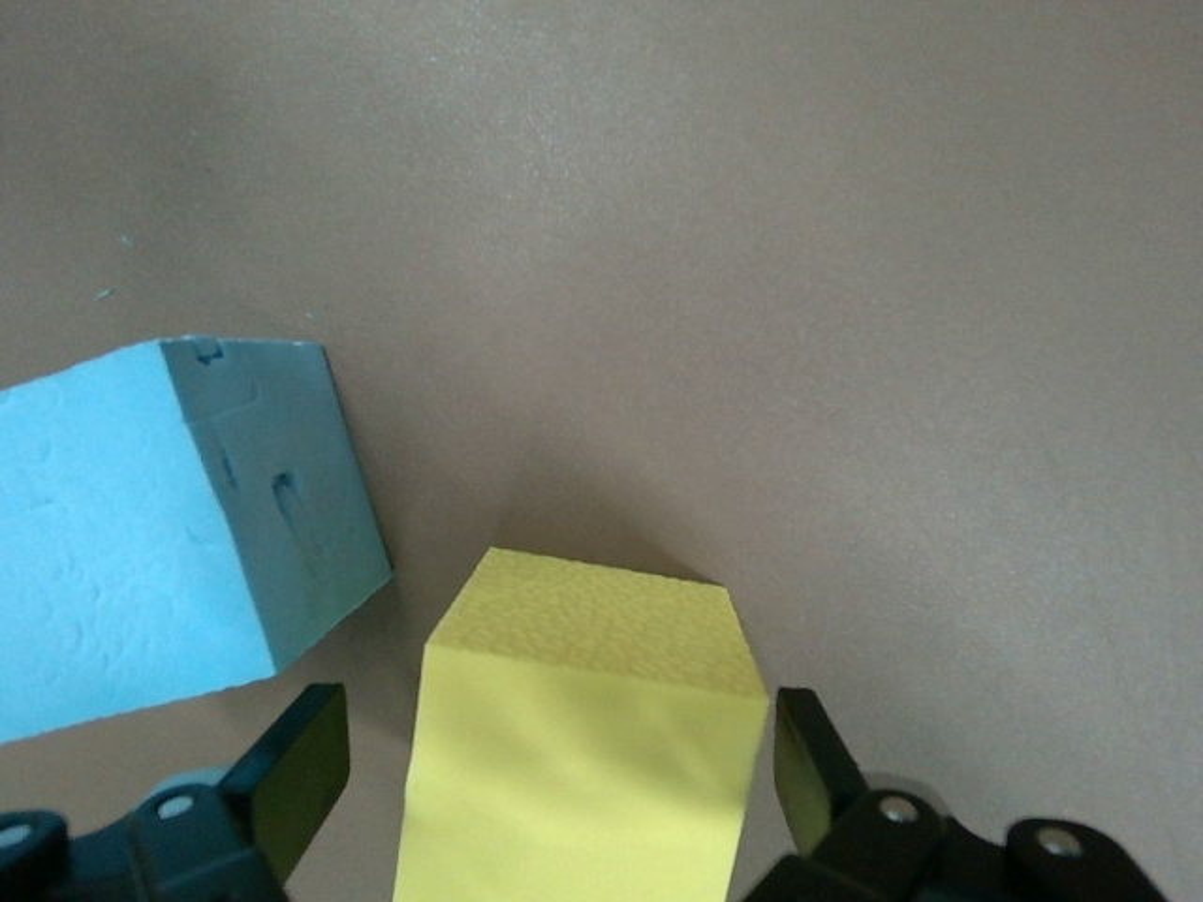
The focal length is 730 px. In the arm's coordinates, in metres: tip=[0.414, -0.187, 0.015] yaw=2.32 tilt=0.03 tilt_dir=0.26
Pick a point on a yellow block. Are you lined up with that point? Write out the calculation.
Yellow block: pixel (594, 703)
Going straight down, the gripper lands at: (561, 734)
Offset right in the picture ≈ 0.010 m
Offset up in the picture ≈ 0.027 m
Picture right, in the arm's axes = (cos(yaw), sin(yaw)) = (cos(2.32), sin(2.32)) = (-0.681, 0.732)
Picture up, in the arm's axes = (-sin(yaw), cos(yaw)) = (-0.732, -0.681)
Move = offset right * picture right + offset up * picture up = 0.010 * (-0.681, 0.732) + 0.027 * (-0.732, -0.681) = (-0.027, -0.011) m
Target = tip + move = (0.414, -0.187) + (-0.027, -0.011) = (0.387, -0.198) m
Length of the move = sqrt((-0.027)^2 + (-0.011)^2) = 0.029 m
Lined up (within 0.02 m)? 0.029 >= 0.02, so no
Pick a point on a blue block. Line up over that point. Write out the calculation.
Blue block: pixel (190, 536)
Going straight down, the gripper lands at: (561, 734)
Offset right in the picture ≈ -0.059 m
Offset up in the picture ≈ 0.054 m
Picture right, in the arm's axes = (cos(yaw), sin(yaw)) = (cos(2.32), sin(2.32)) = (-0.681, 0.732)
Picture up, in the arm's axes = (-sin(yaw), cos(yaw)) = (-0.732, -0.681)
Move = offset right * picture right + offset up * picture up = -0.059 * (-0.681, 0.732) + 0.054 * (-0.732, -0.681) = (0.001, -0.080) m
Target = tip + move = (0.414, -0.187) + (0.001, -0.080) = (0.415, -0.267) m
Length of the move = sqrt(0.001^2 + (-0.080)^2) = 0.080 m
Already lined up (within 0.02 m)? 0.080 >= 0.02, so no
